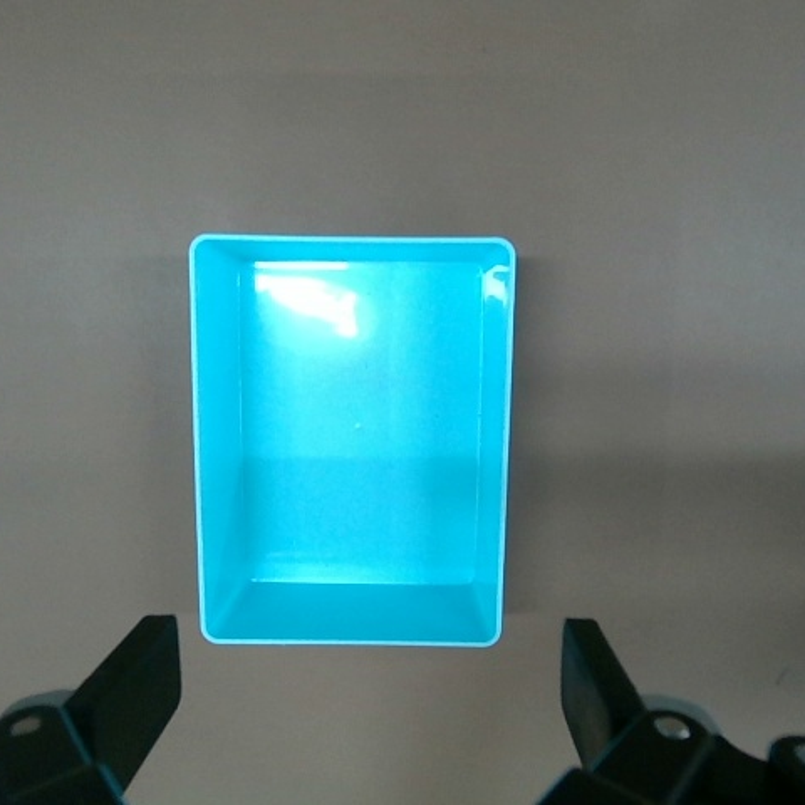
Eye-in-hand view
Prompt: The gripper tips — how far from the blue container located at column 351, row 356? (in cm)
Response: 44.2

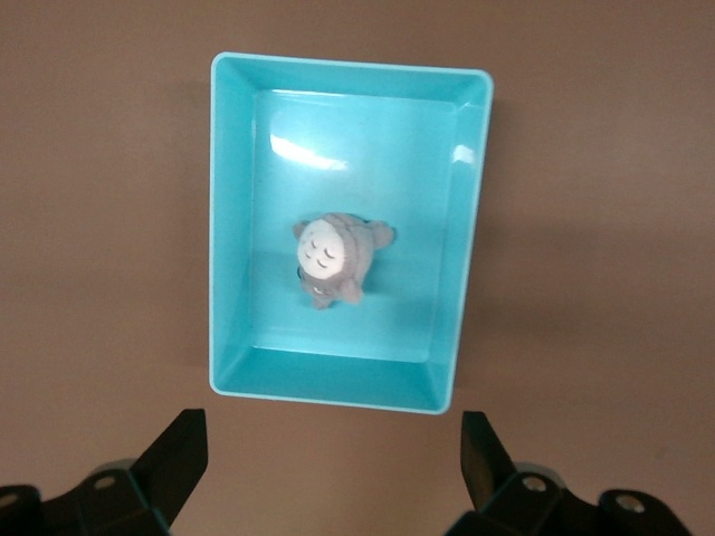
Prompt: The gripper tips — how far from the blue container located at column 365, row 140? (in cm)
Response: 37.4

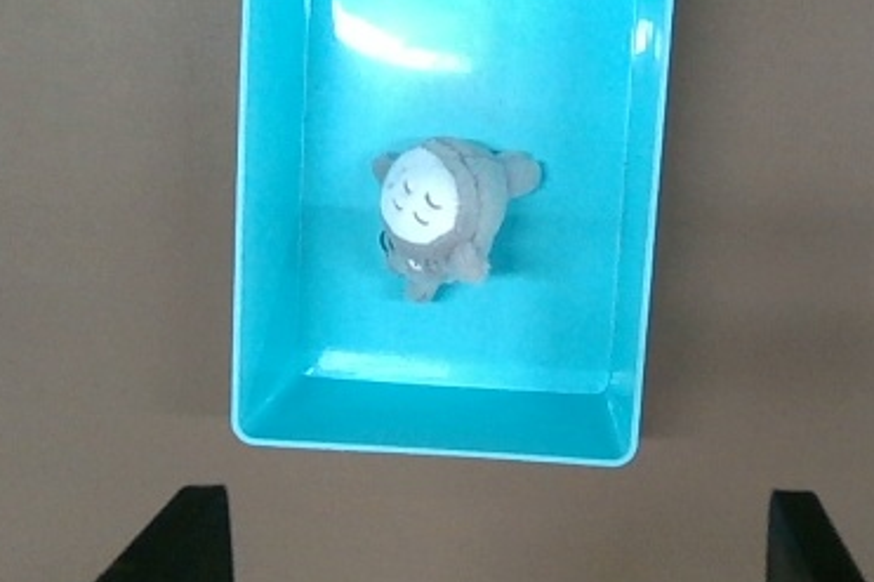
Prompt: The gripper tips — how far from the grey plush toy? (in cm)
Response: 39.4

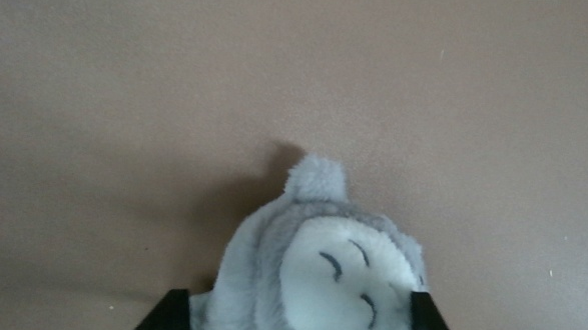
Prompt: The gripper tips — how far from the grey-and-white plush toy? (in cm)
Response: 3.2

